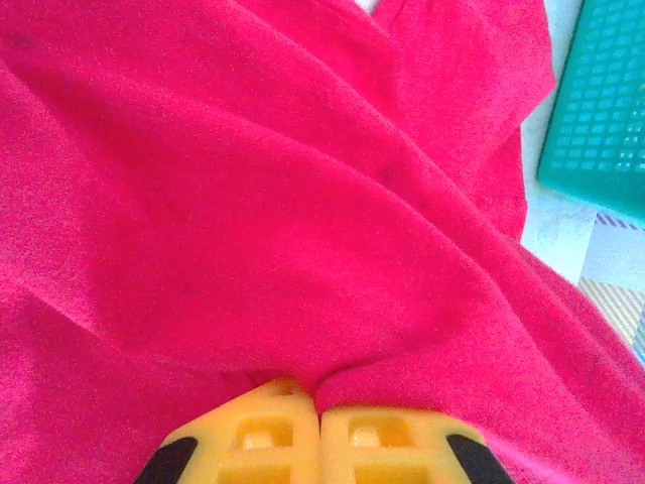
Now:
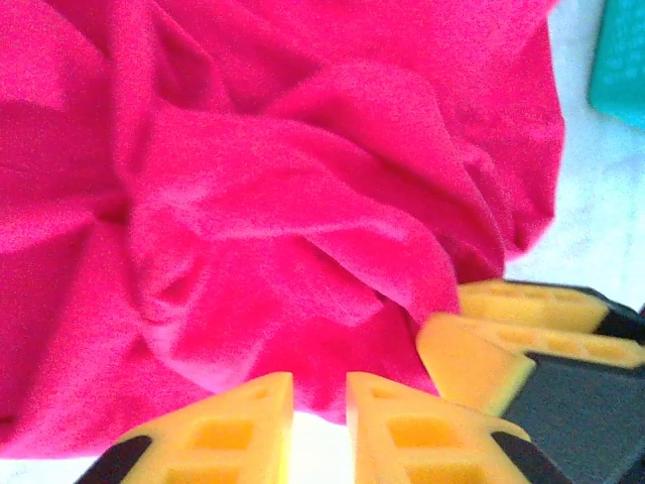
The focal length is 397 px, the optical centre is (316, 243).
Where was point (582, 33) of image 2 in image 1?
[538, 124]
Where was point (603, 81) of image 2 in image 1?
[550, 164]
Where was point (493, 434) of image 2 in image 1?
on the gripper
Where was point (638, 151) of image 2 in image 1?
[561, 213]
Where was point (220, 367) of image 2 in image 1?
hidden
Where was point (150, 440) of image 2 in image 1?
on the gripper
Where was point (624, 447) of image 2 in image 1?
out of view
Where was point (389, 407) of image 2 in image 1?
on the gripper
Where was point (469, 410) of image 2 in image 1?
on the gripper
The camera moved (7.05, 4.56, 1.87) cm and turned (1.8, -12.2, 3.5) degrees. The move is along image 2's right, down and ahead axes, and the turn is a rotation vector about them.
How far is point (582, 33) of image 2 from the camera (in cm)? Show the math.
In image 1: (538, 124)
Lens distortion: small
Corrected for the turn = (538, 124) rotated by (-1.8, 12.2, -3.5) degrees = (654, 102)
Disparity in x = 654 - 582 = 72 px
Pixels from centre = 654 - 316 = 338 px
Depth = (focal length * move right - pixels from centre * move ahead) / disparity = (397 * 7.05 - 338 * 1.87) / 72 = (2798.85 - 632.06) / 72 = 2166.79 / 72 = 30.1 cm
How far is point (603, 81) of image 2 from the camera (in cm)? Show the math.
In image 1: (550, 164)
Lens distortion: small
Corrected for the turn = (550, 164) rotated by (-1.8, 12.2, -3.5) degrees = (674, 145)
Disparity in x = 674 - 603 = 71 px
Pixels from centre = 674 - 316 = 358 px
Depth = (focal length * move right - pixels from centre * move ahead) / disparity = (397 * 7.05 - 358 * 1.87) / 71 = (2798.85 - 669.46) / 71 = 2129.39 / 71 = 30.0 cm
